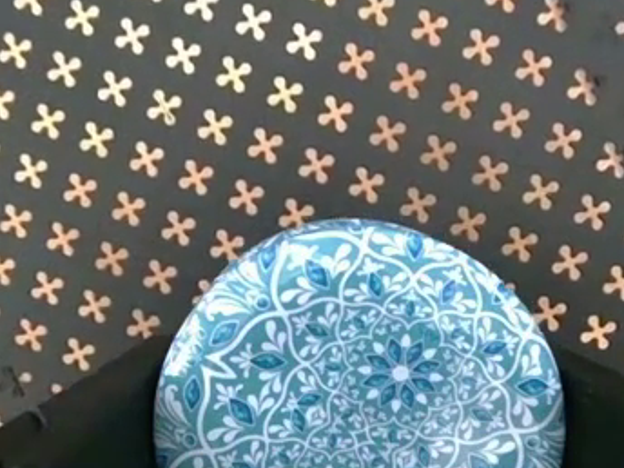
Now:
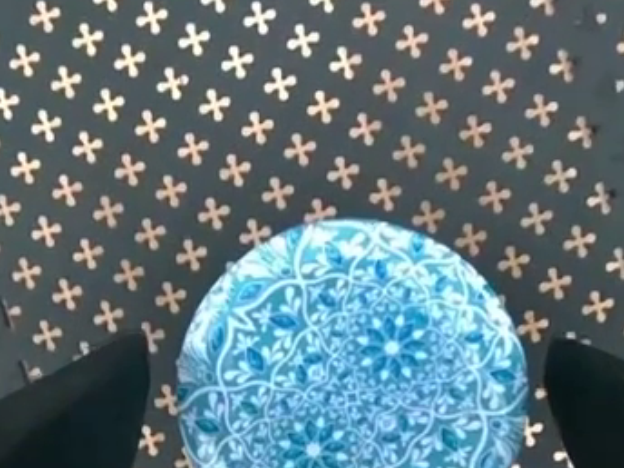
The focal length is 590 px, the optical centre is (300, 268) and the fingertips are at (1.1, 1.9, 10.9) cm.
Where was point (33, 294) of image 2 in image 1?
[58, 310]
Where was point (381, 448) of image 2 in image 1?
out of view
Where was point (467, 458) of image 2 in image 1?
out of view
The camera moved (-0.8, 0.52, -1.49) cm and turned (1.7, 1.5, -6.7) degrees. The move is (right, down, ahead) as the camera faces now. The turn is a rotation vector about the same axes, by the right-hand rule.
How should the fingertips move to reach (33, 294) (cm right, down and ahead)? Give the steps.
Match in image 1: (58, 310)
Lens distortion: small
With the camera's turn undone = (58, 310) rotated by (-1.7, -1.5, 6.7) degrees = (35, 298)
Shift in y = 298 - 294 = 4 px, too small to triangulate
Depth ≈ 14.1 cm
Right of the camera = (x - centre x) · depth / focal length = (33 - 300) · 14.1 / 590 = -6.4 cm
Down from the camera = (y - centre y) · depth / focal length = (294 - 268) · 14.1 / 590 = 0.6 cm
Offset = (right, down, depth) - fingertips = (-6.4, 0.6, 14.1) - (1.1, 1.9, 10.9) = (-7.5, -1.3, 3.2) cm
Between the fingers? no
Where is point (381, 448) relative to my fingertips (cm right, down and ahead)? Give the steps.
Match in image 1: out of view, so can't triangulate
Depth ≈ 10.1 cm
Right of the camera = (x - centre x) · depth / focal length = (381 - 300) · 10.1 / 590 = 1.4 cm
Down from the camera = (y - centre y) · depth / focal length = (448 - 268) · 10.1 / 590 = 3.1 cm
Offset = (right, down, depth) - fingertips = (1.4, 3.1, 10.1) - (1.1, 1.9, 10.9) = (0.3, 1.2, -0.8) cm
Between the fingers? yes
